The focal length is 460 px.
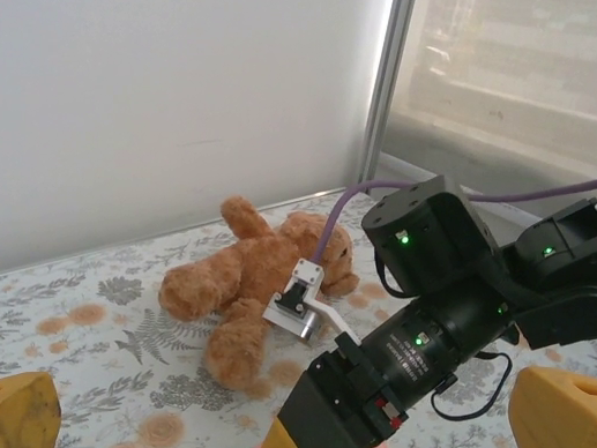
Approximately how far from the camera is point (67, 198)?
0.661 meters

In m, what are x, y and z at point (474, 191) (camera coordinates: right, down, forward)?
(0.350, -0.066, 0.927)

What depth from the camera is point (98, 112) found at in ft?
2.095

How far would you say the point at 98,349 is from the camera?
1.618 feet

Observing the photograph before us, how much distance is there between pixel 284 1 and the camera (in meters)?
0.759

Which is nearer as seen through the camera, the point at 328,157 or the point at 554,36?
the point at 554,36

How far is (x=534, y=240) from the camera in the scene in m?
0.320

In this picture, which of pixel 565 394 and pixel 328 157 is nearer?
pixel 565 394

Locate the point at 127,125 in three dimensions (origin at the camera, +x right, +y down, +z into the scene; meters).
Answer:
(-0.260, -0.150, 0.676)

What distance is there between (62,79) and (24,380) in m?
0.610

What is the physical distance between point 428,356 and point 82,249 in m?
0.597

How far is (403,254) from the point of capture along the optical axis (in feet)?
0.993

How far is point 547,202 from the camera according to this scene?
32.52 inches

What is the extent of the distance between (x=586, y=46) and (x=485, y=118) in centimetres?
19.1

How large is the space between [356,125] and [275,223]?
0.339m

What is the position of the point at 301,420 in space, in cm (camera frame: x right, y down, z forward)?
(0.2, 12.8, 29.5)

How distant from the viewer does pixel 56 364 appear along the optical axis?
46.5 centimetres

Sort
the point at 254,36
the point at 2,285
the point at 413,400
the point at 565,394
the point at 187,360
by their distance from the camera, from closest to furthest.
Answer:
the point at 565,394
the point at 413,400
the point at 187,360
the point at 2,285
the point at 254,36

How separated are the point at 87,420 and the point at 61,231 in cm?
35.5

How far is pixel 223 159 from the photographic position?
0.823 m

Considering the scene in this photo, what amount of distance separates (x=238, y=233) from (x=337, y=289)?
0.542ft

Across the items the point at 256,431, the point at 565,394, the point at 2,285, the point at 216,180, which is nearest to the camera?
the point at 565,394

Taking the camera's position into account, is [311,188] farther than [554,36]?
Yes
